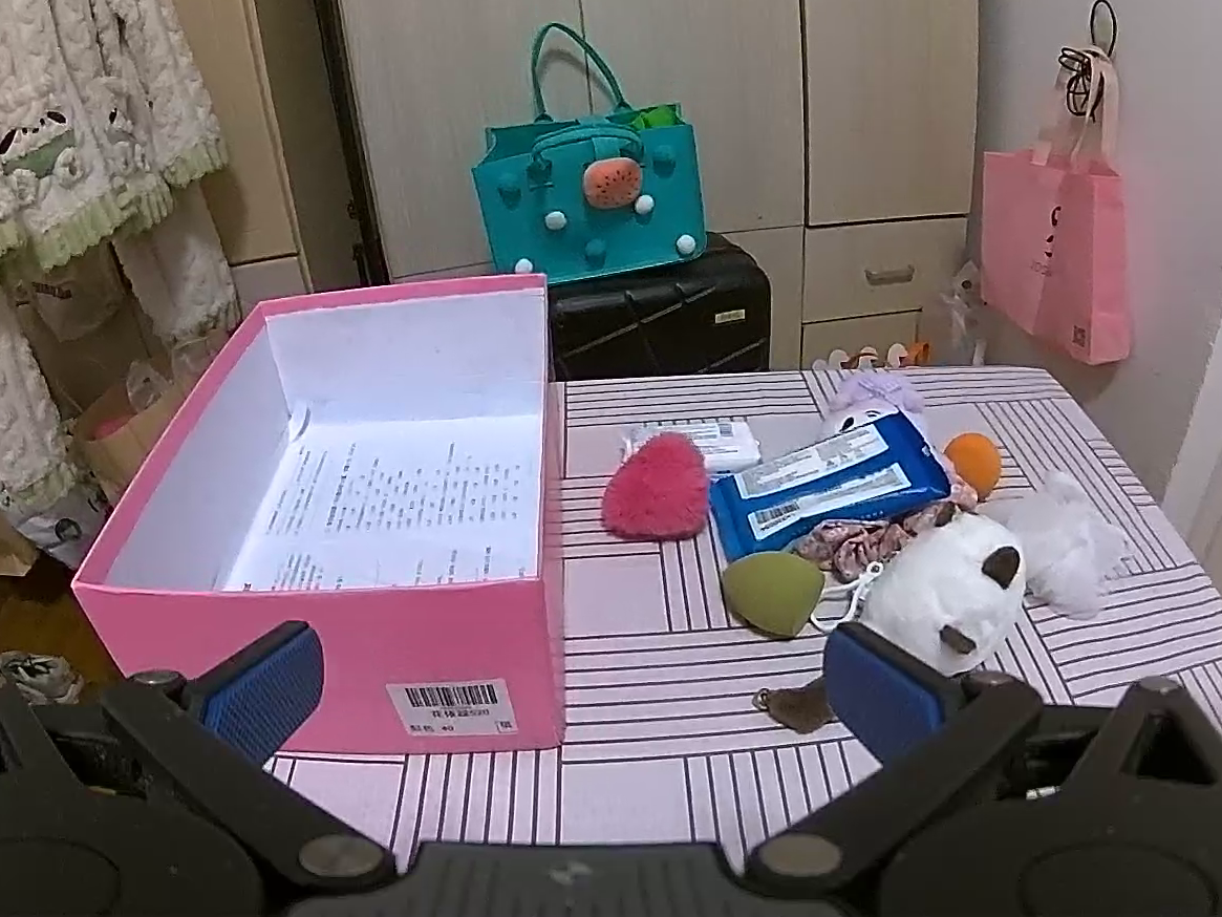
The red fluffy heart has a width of 5.6 centimetres.
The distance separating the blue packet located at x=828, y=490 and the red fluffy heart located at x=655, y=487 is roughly 9.4 centimetres.
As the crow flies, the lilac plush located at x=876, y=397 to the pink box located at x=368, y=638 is 34.4 centimetres.
